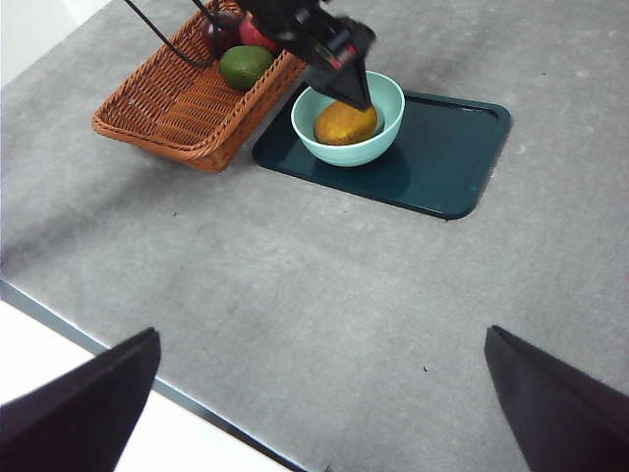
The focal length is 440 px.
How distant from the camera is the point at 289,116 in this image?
56.1 cm

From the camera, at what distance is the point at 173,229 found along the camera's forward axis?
19.49 inches

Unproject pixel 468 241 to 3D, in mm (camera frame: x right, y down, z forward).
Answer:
(137, 6, 417)

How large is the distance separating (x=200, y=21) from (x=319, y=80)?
12.11 inches

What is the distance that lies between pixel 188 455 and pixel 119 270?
0.213m

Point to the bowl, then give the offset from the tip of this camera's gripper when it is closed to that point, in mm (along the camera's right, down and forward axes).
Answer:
[378,147], offset (56, -119, 326)

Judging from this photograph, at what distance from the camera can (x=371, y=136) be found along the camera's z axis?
0.476m

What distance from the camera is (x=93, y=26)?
80.9 centimetres

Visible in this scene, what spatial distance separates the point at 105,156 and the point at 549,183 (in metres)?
0.535

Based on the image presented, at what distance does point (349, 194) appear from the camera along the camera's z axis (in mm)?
477

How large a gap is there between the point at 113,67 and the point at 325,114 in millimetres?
435

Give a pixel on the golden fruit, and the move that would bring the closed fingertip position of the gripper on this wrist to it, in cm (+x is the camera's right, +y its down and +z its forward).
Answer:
(346,122), offset (2.4, -14.7, 33.8)

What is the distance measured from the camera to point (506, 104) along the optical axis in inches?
19.89

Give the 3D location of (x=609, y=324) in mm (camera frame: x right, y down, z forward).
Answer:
(226, 71, 351)

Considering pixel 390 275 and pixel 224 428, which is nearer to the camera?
pixel 224 428

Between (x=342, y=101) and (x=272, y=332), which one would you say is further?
(x=342, y=101)

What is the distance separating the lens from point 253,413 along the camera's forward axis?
0.365 meters

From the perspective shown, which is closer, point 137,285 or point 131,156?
point 137,285

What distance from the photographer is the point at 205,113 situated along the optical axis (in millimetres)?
584

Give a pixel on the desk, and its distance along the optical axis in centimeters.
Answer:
(296, 266), 43.6 centimeters
